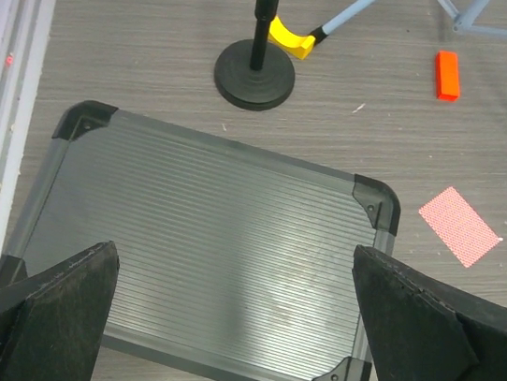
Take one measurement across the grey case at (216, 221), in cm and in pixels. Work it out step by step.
Real span: about 20.3 cm
Edges: (170, 365), (241, 144)
Span in pixels = sqrt((241 - 170)^2 + (365 - 144)^2) = 232 px
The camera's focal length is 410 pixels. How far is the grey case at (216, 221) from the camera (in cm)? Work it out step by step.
Depth = focal length * real span / span in pixels = 410 * 20.3 / 232 = 35.9 cm
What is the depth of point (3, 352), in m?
0.077
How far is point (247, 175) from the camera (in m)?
0.371
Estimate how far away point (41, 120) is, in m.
0.506
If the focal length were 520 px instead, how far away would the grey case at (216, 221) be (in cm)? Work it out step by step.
Depth = focal length * real span / span in pixels = 520 * 20.3 / 232 = 45.5 cm
